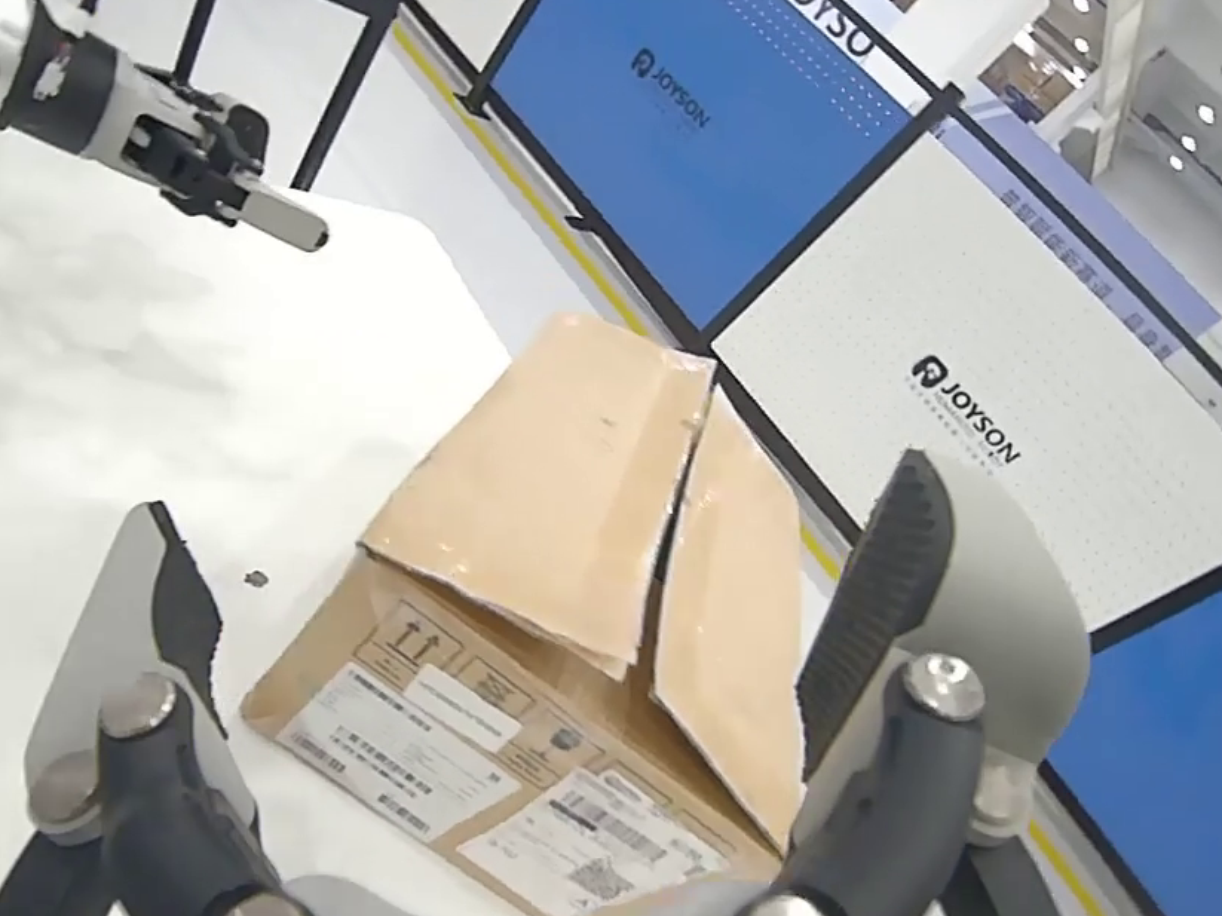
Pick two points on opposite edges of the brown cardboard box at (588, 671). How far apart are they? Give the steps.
Real span ~ 31.7 cm
Edges: (455, 863), (751, 438)
Apparent span = sqrt((751 - 455)**2 + (863 - 438)**2) = 518 px
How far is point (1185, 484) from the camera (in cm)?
190.9
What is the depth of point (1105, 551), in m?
2.043
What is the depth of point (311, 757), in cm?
36.9
